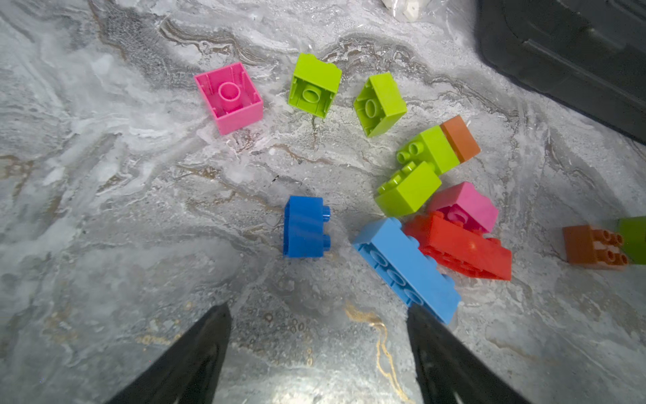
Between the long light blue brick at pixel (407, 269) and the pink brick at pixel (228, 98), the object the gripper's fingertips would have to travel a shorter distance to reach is the long light blue brick.
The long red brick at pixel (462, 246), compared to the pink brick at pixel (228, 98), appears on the right side in the image.
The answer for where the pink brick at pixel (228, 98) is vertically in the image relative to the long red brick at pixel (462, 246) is up.
